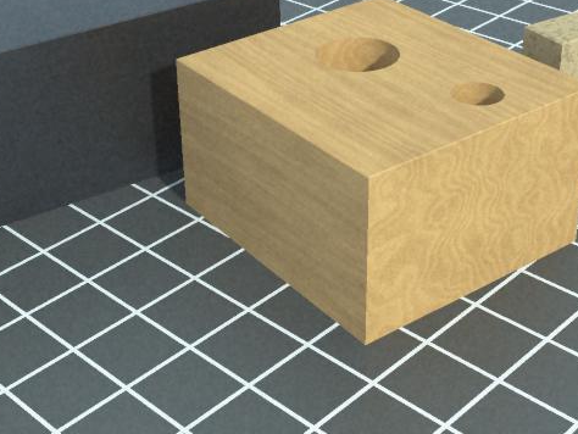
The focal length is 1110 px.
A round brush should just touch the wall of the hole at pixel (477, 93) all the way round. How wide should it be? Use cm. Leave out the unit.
2.1
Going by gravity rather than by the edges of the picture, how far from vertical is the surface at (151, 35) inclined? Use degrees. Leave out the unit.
0
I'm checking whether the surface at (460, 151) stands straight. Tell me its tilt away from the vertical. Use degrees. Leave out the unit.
0
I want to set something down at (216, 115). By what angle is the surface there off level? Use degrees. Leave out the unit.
90
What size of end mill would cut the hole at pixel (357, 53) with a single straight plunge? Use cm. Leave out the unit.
3.7
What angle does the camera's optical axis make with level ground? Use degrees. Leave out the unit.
33
